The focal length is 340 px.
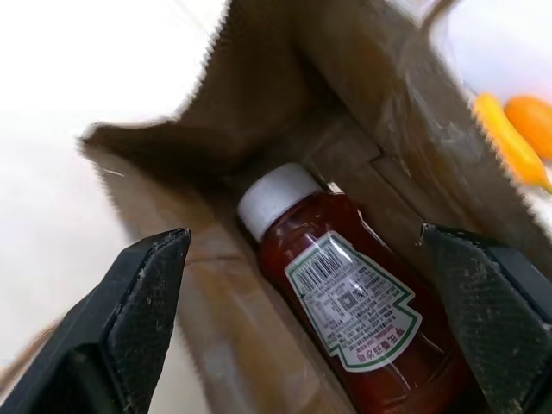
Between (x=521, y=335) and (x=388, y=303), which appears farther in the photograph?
(x=388, y=303)

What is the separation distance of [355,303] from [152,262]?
79mm

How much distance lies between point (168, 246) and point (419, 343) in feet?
0.287

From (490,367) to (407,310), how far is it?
4.8cm

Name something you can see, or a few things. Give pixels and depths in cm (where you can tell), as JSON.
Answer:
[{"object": "bottle", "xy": [345, 284], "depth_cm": 12.8}, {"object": "bag", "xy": [258, 87]}]

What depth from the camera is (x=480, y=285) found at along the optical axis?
7.3cm

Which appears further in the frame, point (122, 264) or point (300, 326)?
point (300, 326)

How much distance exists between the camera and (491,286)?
7.0 centimetres

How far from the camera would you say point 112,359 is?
0.058m

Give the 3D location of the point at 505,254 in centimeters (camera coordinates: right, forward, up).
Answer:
(5.0, 7.2, -1.0)

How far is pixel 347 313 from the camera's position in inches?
4.91

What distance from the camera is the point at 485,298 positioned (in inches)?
2.83

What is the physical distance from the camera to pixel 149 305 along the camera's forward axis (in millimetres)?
72

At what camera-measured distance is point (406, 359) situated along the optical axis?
0.112 meters

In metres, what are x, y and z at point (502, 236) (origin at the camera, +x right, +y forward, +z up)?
(0.061, 0.089, -0.008)

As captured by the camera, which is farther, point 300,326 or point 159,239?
point 300,326

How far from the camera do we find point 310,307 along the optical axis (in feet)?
0.437
